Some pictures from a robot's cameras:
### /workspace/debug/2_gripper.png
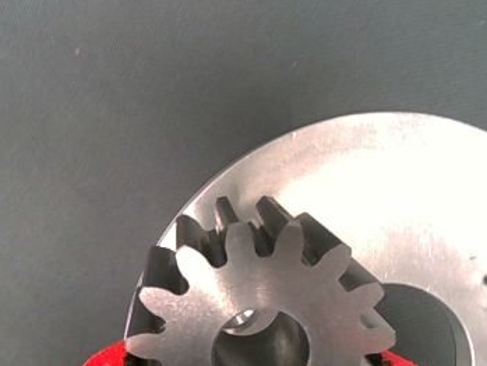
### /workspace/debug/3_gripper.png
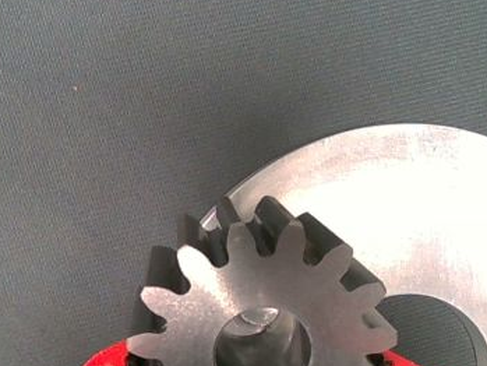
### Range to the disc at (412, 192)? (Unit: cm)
The depth of the disc at (412, 192) is 13.6 centimetres.

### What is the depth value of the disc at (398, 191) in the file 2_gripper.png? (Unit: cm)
Measured from the camera, the disc at (398, 191) in the file 2_gripper.png is 13.8 centimetres away.

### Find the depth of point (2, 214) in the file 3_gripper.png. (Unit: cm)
The image puts point (2, 214) in the file 3_gripper.png at a depth of 12.7 centimetres.

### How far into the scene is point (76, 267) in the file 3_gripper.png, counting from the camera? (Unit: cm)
The estimated depth of point (76, 267) in the file 3_gripper.png from the camera is 13.0 centimetres.

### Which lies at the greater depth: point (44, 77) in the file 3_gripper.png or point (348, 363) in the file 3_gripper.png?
Seen from the camera, of point (44, 77) in the file 3_gripper.png and point (348, 363) in the file 3_gripper.png the further one is point (44, 77) in the file 3_gripper.png.

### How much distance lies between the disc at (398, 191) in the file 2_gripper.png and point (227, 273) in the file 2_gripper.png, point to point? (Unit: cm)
The 3D distance between the disc at (398, 191) in the file 2_gripper.png and point (227, 273) in the file 2_gripper.png comes to 7.1 centimetres.

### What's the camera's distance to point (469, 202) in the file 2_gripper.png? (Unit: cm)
The distance between the camera and point (469, 202) in the file 2_gripper.png comes out to 14.1 centimetres.

